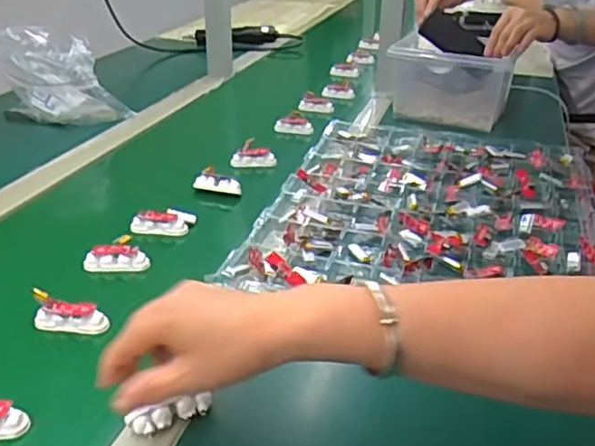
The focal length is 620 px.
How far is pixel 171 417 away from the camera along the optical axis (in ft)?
1.43

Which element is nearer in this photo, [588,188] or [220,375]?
[220,375]

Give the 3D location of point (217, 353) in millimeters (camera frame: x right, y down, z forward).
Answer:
(-48, 78, 376)

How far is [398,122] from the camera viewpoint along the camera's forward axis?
1.00 meters

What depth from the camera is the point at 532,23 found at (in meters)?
0.95

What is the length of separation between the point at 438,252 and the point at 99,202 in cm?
61.2

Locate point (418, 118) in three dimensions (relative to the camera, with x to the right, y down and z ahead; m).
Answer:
(0.200, -0.173, 1.023)

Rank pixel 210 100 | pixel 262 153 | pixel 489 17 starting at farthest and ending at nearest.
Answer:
1. pixel 489 17
2. pixel 210 100
3. pixel 262 153

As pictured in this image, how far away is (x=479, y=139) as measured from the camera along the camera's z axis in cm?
91.3

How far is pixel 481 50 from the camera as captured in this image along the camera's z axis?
1000 mm

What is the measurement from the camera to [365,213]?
71.8cm

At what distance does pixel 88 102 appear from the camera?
0.98m

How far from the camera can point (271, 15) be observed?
6.349 ft

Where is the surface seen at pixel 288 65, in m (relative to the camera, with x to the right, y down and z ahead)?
(-0.019, -0.351, 1.397)

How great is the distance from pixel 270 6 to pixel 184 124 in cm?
104.1

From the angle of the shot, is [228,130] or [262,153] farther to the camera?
[228,130]

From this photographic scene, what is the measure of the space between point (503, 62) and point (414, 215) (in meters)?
0.42

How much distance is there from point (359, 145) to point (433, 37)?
0.29 metres

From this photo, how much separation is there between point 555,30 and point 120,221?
2.561 feet

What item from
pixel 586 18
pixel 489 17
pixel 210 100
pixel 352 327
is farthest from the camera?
pixel 489 17

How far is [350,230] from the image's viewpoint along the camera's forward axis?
675 millimetres

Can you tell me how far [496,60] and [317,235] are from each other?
0.48m

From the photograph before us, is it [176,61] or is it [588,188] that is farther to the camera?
[176,61]
